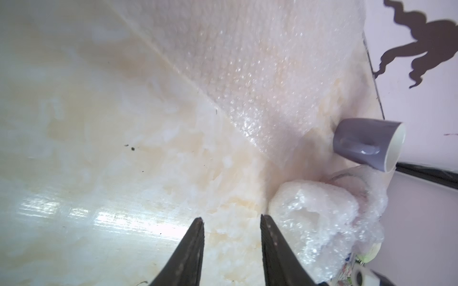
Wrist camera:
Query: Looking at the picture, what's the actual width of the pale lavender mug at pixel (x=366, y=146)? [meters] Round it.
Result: 0.08 meters.
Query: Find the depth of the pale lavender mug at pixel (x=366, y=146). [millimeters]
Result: 277 millimeters.
